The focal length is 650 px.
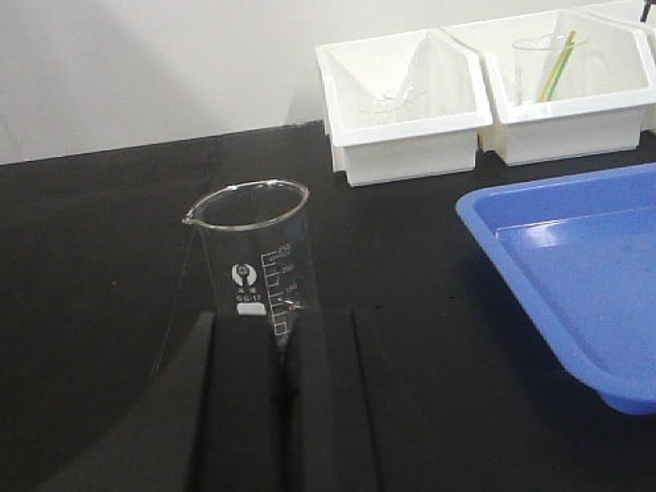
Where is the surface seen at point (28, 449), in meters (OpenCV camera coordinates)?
(-0.177, 0.120, 0.384)

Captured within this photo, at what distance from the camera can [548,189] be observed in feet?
1.773

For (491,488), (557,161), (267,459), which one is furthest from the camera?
(557,161)

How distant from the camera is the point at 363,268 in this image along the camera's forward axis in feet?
1.723

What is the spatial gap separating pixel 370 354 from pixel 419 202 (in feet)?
1.721

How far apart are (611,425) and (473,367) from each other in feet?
0.260

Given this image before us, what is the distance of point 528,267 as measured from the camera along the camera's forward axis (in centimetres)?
49.1

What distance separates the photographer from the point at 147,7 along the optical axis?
82.8cm

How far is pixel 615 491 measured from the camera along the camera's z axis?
0.319 metres

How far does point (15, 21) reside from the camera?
0.825 meters

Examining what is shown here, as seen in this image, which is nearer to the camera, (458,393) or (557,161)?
(458,393)

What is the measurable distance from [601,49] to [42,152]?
735 millimetres

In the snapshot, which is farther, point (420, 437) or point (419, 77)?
point (419, 77)

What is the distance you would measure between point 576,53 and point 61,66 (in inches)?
25.52

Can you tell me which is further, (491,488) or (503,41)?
(503,41)

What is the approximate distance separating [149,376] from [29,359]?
103mm

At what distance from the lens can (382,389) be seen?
0.311ft

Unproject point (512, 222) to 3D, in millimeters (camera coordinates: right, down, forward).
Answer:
(149, -19, 543)

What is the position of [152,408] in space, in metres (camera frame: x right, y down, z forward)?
(-0.024, 0.022, 0.088)

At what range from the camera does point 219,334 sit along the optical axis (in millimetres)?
107

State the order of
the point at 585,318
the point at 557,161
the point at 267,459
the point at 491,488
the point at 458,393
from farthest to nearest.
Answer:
the point at 557,161, the point at 585,318, the point at 458,393, the point at 491,488, the point at 267,459

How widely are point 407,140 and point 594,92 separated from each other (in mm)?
227

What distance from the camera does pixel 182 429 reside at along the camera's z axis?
0.270 ft
